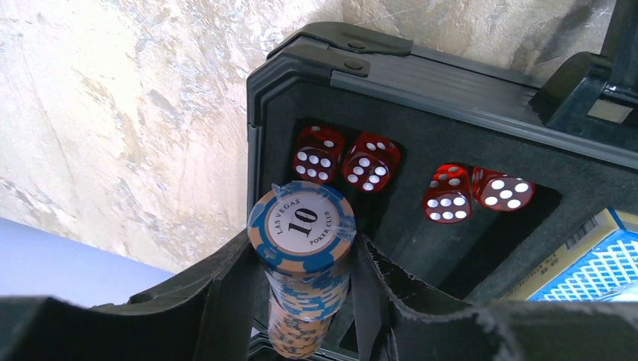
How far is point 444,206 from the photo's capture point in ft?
0.403

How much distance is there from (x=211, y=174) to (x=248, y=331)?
0.123 metres

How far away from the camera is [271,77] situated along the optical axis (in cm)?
10.0

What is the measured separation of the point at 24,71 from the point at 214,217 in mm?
145

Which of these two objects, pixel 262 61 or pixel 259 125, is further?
pixel 262 61

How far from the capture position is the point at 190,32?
15.3 cm

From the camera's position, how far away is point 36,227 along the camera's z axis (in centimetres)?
33.3

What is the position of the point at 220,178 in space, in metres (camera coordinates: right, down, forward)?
(-0.068, -0.002, 0.216)

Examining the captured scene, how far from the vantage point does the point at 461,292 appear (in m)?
0.154

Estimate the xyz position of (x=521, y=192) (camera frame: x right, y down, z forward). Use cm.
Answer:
(6.8, 0.4, 11.1)

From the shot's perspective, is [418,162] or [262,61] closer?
[418,162]

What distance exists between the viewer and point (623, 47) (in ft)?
0.286

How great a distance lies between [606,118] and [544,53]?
0.048 meters

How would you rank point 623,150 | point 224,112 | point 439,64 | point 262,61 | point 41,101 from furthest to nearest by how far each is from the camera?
1. point 41,101
2. point 224,112
3. point 262,61
4. point 439,64
5. point 623,150

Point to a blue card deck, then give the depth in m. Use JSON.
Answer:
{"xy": [602, 267], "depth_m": 0.106}

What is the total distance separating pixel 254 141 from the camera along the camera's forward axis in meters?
0.117

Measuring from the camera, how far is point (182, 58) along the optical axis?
0.163 metres

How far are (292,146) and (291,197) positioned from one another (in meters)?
0.022
